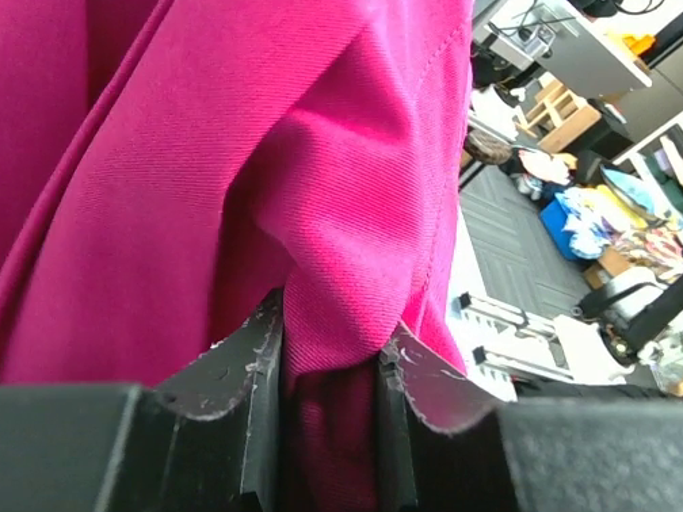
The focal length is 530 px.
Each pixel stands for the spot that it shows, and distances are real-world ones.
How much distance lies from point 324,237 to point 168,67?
5.7cm

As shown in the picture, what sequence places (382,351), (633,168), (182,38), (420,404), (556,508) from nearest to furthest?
(556,508), (420,404), (382,351), (182,38), (633,168)

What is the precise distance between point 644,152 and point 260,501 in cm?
473.1

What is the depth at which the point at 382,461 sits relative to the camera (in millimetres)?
90

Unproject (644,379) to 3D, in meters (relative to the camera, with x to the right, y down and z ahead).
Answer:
(1.642, 0.671, 2.876)

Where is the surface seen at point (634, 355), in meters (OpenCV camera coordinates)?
(0.612, 0.207, 1.106)

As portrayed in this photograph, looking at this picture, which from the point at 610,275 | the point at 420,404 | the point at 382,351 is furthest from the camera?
the point at 610,275

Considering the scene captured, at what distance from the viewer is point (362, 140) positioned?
12.3 centimetres

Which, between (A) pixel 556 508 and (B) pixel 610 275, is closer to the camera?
(A) pixel 556 508

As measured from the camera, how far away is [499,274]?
9.110ft

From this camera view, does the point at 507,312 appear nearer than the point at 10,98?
No

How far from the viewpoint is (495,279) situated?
8.928 feet

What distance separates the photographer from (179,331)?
0.142 meters

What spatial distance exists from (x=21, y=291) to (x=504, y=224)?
10.511 feet

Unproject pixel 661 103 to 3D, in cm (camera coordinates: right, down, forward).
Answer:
(261.5, -124.4, 423.0)

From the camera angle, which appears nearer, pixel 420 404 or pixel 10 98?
pixel 420 404

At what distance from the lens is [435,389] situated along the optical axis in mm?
80

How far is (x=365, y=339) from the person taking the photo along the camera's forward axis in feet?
0.358

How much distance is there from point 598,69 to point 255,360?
1.163 metres

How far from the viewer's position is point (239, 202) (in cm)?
13.5

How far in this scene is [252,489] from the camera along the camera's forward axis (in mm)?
62

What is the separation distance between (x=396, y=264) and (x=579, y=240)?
3.482m

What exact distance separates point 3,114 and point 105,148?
59 mm
